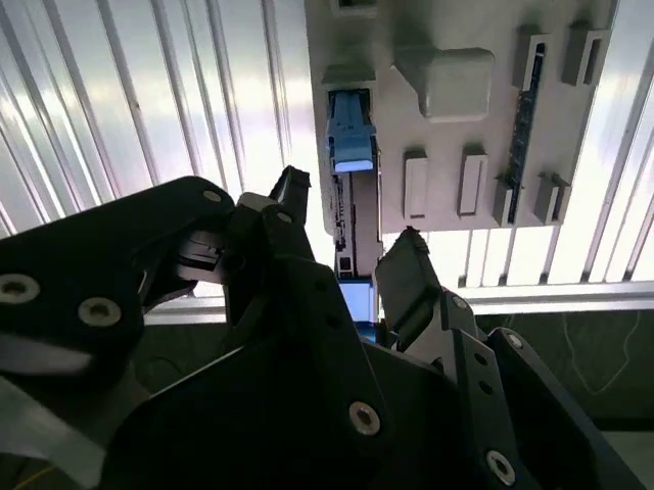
Am I right that pixel (x=650, y=184) is closer to the camera than pixel (x=478, y=404), or not?
No
I need to know which is nearer the camera, pixel (x=463, y=192) or pixel (x=407, y=316).
pixel (x=407, y=316)
When you look at this picture and think about how far things are from the camera, which would you say is nearer, pixel (x=403, y=386) or pixel (x=238, y=236)?
pixel (x=403, y=386)
Judging from the image, how far is pixel (x=152, y=63) from pixel (x=403, y=386) (m)? Roughly is fine. Digits only.
0.32
depth from camera for pixel (x=152, y=63)
In m, please. Roughly is fine. Digits only.
0.31
